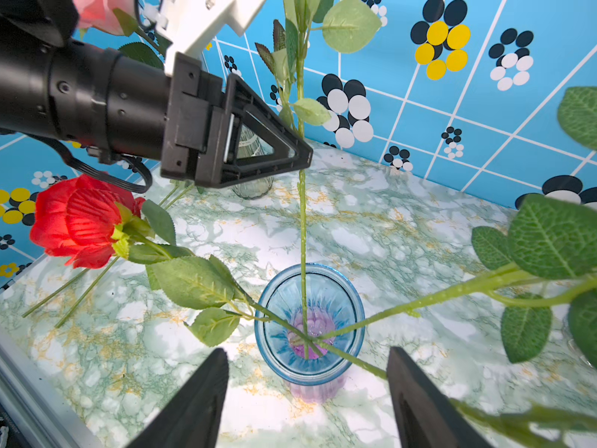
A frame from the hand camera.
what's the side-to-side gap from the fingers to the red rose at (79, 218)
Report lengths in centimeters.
left by 17.3
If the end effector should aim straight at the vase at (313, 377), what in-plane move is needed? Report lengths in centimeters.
right by 0.9, then down by 11.2
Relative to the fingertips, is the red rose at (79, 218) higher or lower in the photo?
higher
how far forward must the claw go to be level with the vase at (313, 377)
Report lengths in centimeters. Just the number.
6.7
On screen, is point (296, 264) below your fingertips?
no
